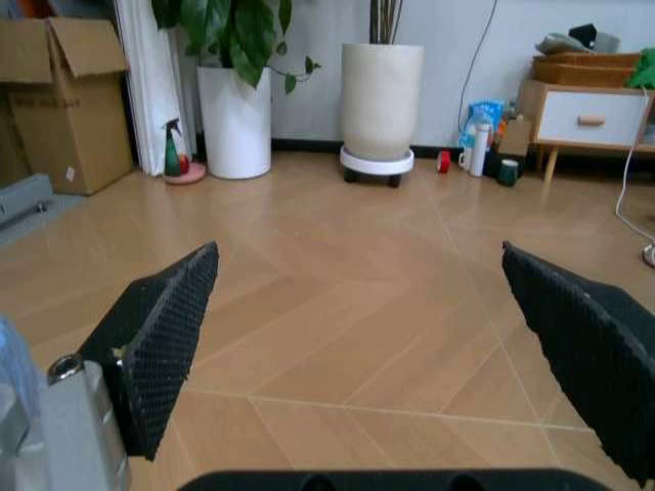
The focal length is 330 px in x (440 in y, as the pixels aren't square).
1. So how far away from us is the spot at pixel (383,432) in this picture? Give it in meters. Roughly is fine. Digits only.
0.7
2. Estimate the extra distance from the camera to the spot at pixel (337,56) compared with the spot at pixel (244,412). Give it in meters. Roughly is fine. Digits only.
1.3
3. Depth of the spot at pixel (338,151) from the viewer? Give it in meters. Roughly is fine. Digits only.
2.2
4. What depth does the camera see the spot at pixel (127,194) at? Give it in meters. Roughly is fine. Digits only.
1.6
